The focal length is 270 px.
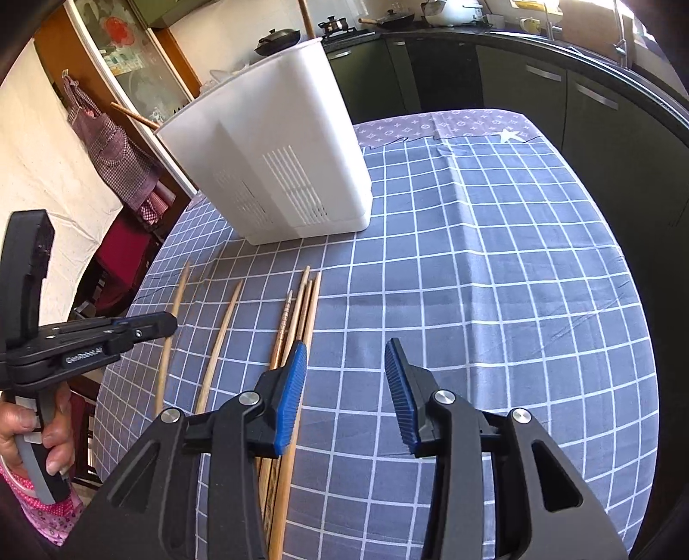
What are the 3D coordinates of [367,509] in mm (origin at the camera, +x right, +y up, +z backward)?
(14, -127, -109)

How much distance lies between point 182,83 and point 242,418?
2.06 meters

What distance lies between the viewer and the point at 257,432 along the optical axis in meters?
0.07

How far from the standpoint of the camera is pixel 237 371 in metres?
0.19

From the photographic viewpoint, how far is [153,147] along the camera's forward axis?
843mm

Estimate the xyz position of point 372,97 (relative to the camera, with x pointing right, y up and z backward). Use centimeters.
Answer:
(19.5, 121.9, -141.4)

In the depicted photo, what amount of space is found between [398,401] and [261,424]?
47 mm

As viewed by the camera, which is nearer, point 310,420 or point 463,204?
point 310,420

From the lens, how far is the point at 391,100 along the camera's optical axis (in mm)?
1445

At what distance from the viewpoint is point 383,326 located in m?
0.17

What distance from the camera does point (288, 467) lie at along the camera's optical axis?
0.13 metres

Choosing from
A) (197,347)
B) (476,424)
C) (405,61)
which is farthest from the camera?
(405,61)

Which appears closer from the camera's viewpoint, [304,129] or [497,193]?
[304,129]

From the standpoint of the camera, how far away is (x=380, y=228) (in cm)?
22.2

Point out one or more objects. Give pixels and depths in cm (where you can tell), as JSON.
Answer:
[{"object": "checked cloth", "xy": [495, 259], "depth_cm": 16.8}, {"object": "wooden handle", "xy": [134, 115]}]

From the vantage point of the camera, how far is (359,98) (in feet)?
4.63

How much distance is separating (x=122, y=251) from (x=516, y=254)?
4.780 feet

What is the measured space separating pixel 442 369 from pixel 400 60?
1.69m
